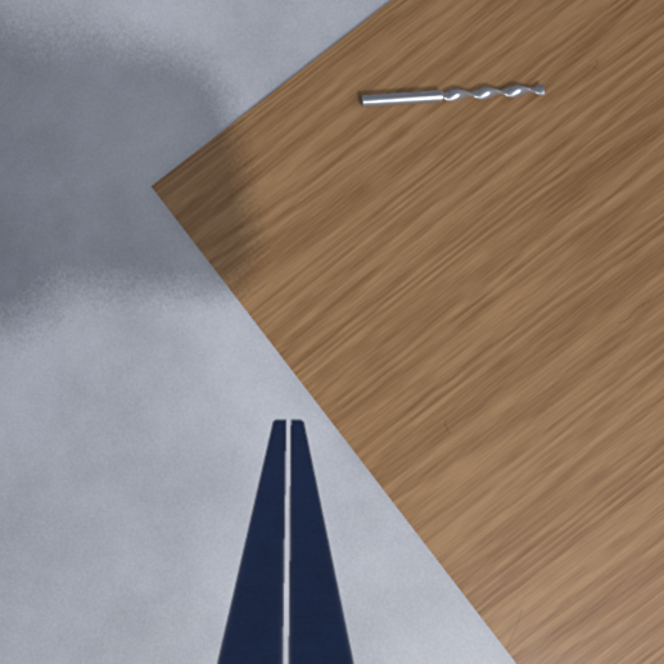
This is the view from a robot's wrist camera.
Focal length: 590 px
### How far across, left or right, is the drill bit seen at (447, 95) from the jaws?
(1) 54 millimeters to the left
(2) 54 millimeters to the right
2

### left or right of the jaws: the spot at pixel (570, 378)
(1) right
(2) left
1

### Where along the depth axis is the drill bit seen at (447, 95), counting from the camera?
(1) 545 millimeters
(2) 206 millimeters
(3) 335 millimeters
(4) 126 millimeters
2

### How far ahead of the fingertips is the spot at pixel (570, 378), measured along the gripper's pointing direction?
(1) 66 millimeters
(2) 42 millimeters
1

